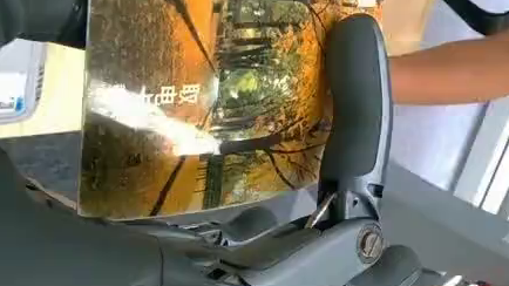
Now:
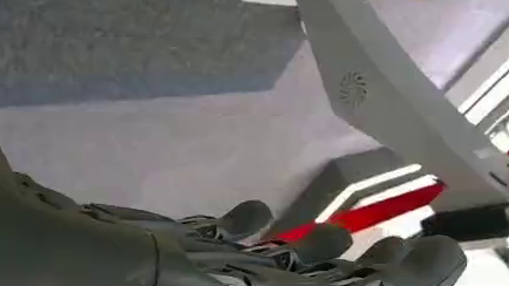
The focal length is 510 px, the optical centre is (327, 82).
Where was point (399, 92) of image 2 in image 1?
[407, 204]
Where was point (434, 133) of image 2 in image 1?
[456, 233]
